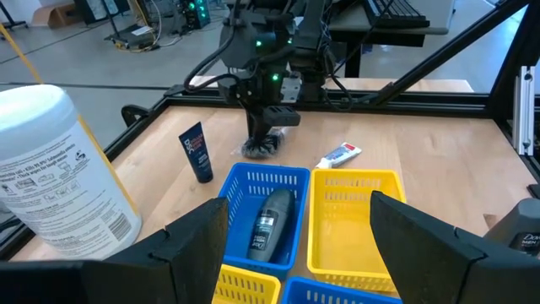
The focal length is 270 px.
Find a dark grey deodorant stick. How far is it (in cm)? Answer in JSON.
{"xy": [276, 211], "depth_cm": 34.9}
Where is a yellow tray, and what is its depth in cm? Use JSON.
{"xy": [346, 264], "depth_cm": 32.8}
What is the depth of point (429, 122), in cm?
54.0
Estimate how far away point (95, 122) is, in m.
2.419
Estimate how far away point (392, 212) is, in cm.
8.8
